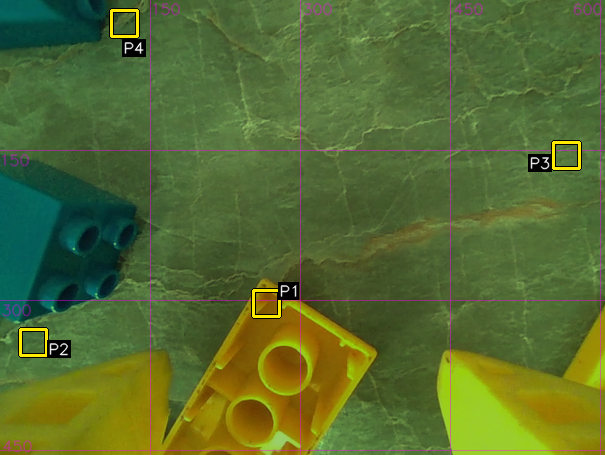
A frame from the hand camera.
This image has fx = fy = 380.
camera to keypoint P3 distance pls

0.10 m

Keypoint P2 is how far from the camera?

0.13 m

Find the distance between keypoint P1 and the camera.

0.11 m

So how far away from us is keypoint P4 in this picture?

0.12 m

